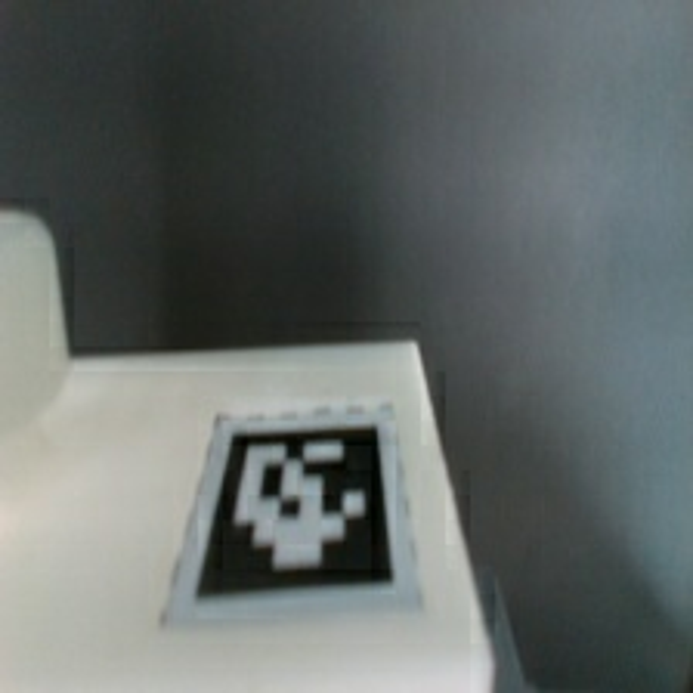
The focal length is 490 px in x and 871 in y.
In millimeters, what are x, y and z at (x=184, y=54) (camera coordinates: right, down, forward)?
(-41, -39, 120)

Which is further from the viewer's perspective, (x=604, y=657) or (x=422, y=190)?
(x=604, y=657)

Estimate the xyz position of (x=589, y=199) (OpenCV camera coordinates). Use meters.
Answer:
(0.068, -0.023, 0.140)

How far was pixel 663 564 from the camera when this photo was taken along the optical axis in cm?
16.7

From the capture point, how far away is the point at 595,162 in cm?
13.9

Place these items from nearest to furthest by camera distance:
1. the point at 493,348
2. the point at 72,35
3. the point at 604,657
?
1. the point at 72,35
2. the point at 493,348
3. the point at 604,657

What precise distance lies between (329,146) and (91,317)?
67mm

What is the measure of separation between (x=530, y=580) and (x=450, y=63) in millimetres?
97

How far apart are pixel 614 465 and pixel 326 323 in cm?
9.7

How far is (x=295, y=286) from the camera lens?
0.133 meters

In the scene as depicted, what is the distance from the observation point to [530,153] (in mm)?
136

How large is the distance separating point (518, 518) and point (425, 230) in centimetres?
6.2

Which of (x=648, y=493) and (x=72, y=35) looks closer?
(x=72, y=35)

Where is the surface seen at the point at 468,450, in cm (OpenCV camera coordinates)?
(3.6, 1.9, 14.9)

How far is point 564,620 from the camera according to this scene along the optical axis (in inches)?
6.50

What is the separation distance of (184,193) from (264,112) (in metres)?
0.024

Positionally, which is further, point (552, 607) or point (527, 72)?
point (552, 607)

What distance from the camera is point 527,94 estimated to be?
0.133 meters

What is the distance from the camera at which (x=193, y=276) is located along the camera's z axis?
0.424 ft

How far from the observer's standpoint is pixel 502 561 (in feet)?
0.518

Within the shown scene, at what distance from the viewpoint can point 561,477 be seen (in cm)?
15.6

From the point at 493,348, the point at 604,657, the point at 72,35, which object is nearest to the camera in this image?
the point at 72,35

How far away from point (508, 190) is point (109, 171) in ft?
0.345
